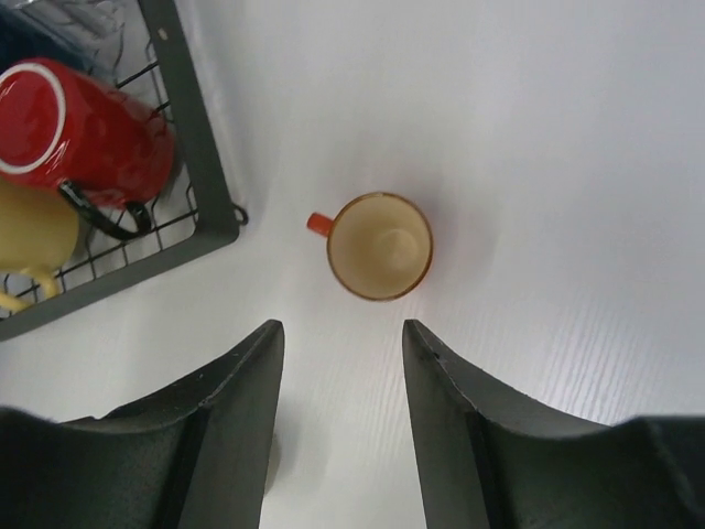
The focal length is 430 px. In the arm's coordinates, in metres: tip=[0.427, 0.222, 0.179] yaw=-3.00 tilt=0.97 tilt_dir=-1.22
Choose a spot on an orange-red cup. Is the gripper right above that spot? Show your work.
Orange-red cup: pixel (381, 246)
Going straight down, the gripper lands at: (409, 311)
Error right in the image ≈ -0.019 m
Error up in the image ≈ 0.046 m
Image right, in the arm's axes = (cos(yaw), sin(yaw)) = (cos(-3.00), sin(-3.00)) = (-0.990, -0.141)
Image up, in the arm's axes = (-sin(yaw), cos(yaw)) = (0.141, -0.990)
Move = error right × image right + error up × image up = -0.019 × (-0.990, -0.141) + 0.046 × (0.141, -0.990) = (0.025, -0.043) m
New position = tip + move = (0.427, 0.222) + (0.025, -0.043) = (0.452, 0.179) m
Length of the move = √(0.025² + (-0.043)²) = 0.050 m
Lined up (within 0.02 m)? 0.050 ≥ 0.02, so no
